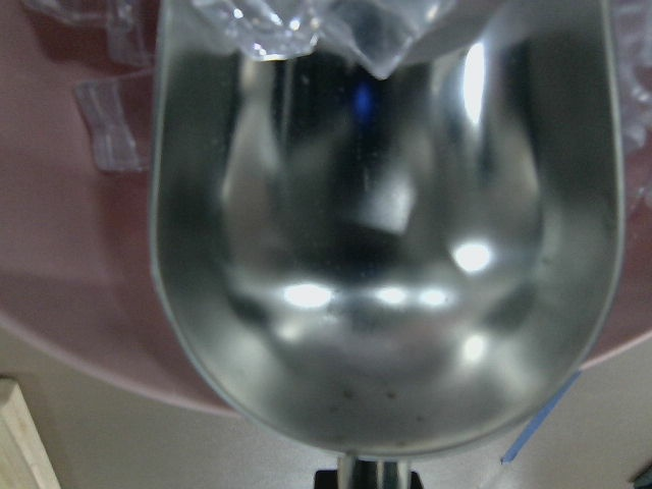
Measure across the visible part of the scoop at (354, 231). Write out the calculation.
Actual span ≈ 10.7 cm
Edges: (151, 231), (622, 231)
Span in the image = 622 − 151 = 471 px
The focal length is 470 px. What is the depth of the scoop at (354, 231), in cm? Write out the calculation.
Distance from the camera = focal length × actual span / span in the image = 470 × 10.7 / 471 = 10.7 cm
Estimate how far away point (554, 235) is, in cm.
11.1
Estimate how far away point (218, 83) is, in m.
0.11
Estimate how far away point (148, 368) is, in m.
0.12
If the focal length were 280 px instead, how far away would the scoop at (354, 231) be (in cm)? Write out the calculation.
Distance from the camera = focal length × actual span / span in the image = 280 × 10.7 / 471 = 6.4 cm
